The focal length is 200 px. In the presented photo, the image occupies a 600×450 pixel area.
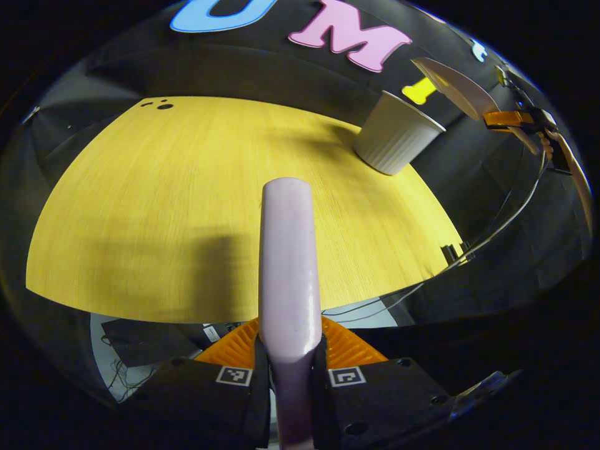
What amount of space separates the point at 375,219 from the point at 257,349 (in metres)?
0.387

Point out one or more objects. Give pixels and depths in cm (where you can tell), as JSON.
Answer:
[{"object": "dustpan", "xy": [454, 84]}, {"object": "broom handle", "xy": [289, 262], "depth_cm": 11.8}, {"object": "white ribbed bin", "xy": [396, 134], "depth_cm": 43.2}, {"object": "yellow table", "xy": [151, 206], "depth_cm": 23.8}]

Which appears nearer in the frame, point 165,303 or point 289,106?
point 165,303

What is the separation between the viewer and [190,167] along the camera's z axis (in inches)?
12.19

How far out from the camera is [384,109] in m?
0.424

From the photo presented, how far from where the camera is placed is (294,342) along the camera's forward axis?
0.094 m

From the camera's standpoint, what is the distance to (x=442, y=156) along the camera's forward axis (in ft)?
2.526

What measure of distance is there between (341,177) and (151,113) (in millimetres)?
593

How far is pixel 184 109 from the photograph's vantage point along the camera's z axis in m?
0.435

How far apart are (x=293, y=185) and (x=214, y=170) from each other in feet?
0.810

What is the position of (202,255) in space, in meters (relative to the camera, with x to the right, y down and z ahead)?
(-0.124, 0.045, 0.231)

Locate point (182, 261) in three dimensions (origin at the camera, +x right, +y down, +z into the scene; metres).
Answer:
(-0.147, 0.052, 0.215)

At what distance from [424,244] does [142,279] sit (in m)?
0.575

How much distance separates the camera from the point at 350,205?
408mm

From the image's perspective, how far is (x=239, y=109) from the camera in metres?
0.519

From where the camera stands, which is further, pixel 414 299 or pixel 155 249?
pixel 414 299

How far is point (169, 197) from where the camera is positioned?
25.9 cm

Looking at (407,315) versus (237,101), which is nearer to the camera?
(237,101)
